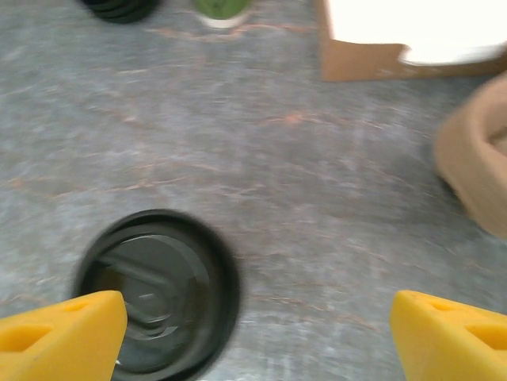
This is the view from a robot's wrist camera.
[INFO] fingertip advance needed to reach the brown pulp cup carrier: 117 millimeters.
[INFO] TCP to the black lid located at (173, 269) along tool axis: 48 millimeters.
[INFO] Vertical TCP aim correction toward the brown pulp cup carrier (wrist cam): Up.
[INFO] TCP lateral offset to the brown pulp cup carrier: Right 134 millimeters.
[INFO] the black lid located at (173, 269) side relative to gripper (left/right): Left.
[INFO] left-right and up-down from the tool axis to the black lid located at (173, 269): Left 41 millimeters, down 28 millimeters.
